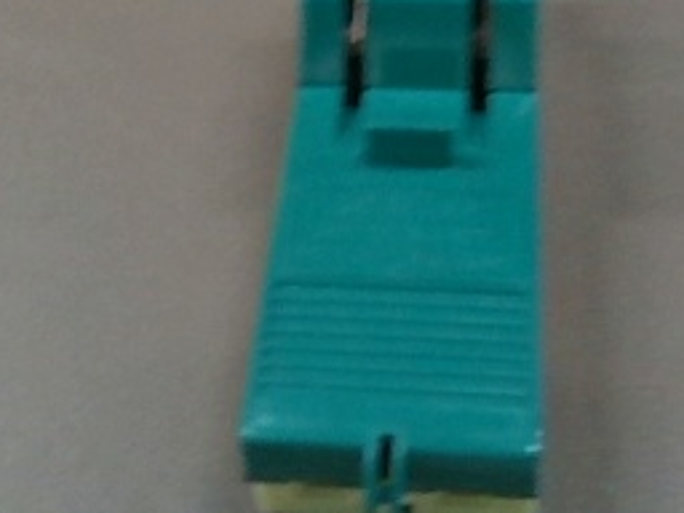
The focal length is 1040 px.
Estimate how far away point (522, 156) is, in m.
0.173
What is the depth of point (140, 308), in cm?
19.5
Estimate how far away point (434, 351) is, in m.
0.152
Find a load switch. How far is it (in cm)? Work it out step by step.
Position in the image: (407, 239)
Endpoints: (284, 158), (541, 158)
Apparent size = 541 − 284 = 257 px
Physical size ≈ 4.3 cm
Distance from the camera = focal length × physical size ÷ apparent size = 1040 × 4.3 ÷ 257 = 17.4 cm
